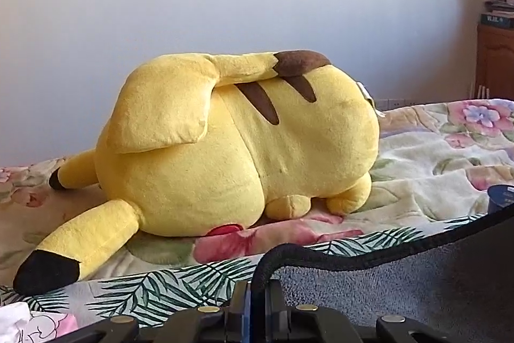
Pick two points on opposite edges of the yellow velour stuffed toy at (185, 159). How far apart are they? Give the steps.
True size ≈ 22.7 cm
Endpoints: (159, 57), (205, 235)
Apparent size = √((205 − 159)² + (235 − 57)²) = 184 px
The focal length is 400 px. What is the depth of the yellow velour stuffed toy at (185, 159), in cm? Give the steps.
Distance from the camera = focal length × true size / apparent size = 400 × 22.7 / 184 = 49.3 cm
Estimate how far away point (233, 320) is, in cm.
10.1
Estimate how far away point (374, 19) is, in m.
1.46
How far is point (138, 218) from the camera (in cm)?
44.6
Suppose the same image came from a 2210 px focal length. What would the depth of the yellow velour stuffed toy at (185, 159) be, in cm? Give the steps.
Distance from the camera = focal length × true size / apparent size = 2210 × 22.7 / 184 = 272.6 cm
